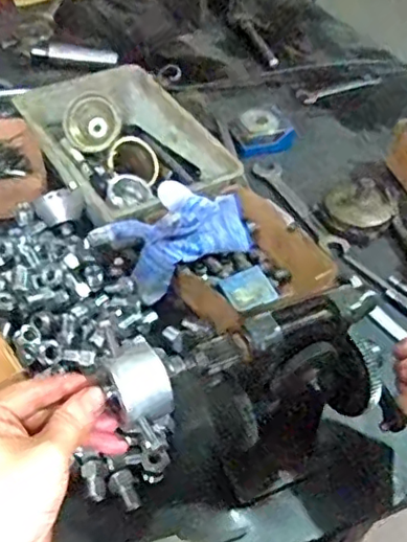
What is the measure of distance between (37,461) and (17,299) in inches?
10.62

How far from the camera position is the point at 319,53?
1.111 m

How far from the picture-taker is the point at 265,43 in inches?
42.10

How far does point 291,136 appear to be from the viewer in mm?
855

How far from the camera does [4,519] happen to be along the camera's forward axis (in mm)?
289

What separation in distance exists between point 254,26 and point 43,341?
742 mm

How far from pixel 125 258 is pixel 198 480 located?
0.264m

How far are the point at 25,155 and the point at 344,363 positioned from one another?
49.2 centimetres

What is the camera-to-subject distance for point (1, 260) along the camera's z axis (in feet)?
2.015

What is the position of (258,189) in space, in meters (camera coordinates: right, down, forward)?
(0.067, -0.098, 0.812)

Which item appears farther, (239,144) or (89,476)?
(239,144)

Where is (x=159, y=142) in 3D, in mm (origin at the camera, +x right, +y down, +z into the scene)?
(-56, -156, 799)

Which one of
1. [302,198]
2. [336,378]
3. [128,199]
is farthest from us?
[302,198]

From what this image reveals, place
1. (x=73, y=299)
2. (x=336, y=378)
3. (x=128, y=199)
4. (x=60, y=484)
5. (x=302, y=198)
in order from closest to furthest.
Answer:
(x=60, y=484) → (x=336, y=378) → (x=73, y=299) → (x=128, y=199) → (x=302, y=198)

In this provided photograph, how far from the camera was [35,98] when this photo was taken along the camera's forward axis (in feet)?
2.586

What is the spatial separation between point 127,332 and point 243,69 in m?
0.592

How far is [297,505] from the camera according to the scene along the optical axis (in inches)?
19.29

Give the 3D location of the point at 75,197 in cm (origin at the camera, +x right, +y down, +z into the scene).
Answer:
(-13.9, -7.9, 68.4)

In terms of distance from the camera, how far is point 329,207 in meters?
0.750

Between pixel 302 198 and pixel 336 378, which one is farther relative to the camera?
pixel 302 198

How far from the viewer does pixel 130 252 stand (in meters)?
0.680

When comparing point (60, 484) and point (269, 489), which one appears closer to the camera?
point (60, 484)

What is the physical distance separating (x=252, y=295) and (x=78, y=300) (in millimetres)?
172
